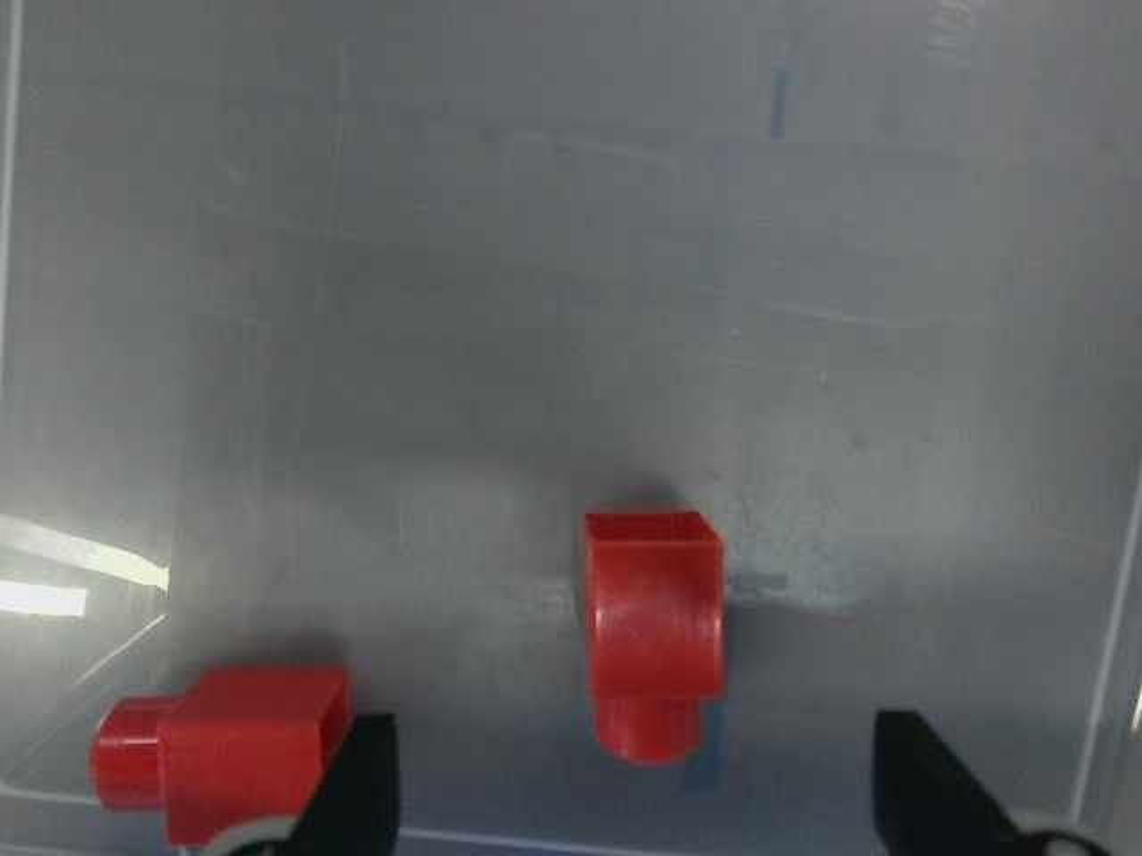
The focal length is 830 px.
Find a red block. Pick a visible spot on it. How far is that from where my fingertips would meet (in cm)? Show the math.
Where the fingertips would meet: pixel (639, 727), depth ≈ 16.0 cm
Red block: pixel (653, 650), depth ≈ 18.8 cm
Forward = object depth - fingertip depth = 18.8 - 16.0 = 2.8 cm
Right of the fingertips ≈ 0.5 cm
Down from the fingertips ≈ -0.8 cm
Distance = √(forward² + right² + down²) = √(2.8² + 0.5² + (-0.8)²) = 3.0 cm
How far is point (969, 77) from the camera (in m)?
0.214
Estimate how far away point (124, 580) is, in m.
0.218
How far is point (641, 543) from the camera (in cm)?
18.9
